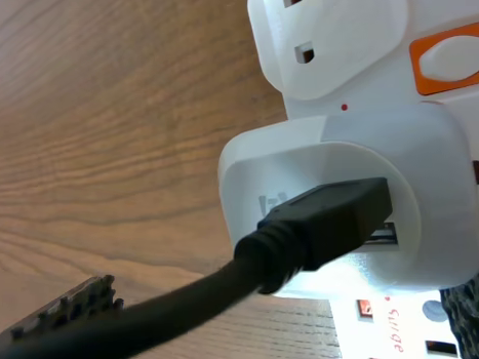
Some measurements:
<question>Which direction, left or right, aligns the end effector with the white adapter @ (x=439, y=185)?</question>
<answer>right</answer>
<question>Which direction, left or right, aligns the end effector with the orange switch @ (x=458, y=60)?</question>
<answer>right</answer>
<question>Forward distance along the approach axis, fingertips to the orange switch @ (x=458, y=60) (meters)? A rough figure will do.</question>
<answer>0.02 metres</answer>
<question>Up or down relative to the camera picture to get the arm pointing at the orange switch @ (x=458, y=60)?</question>
<answer>up</answer>
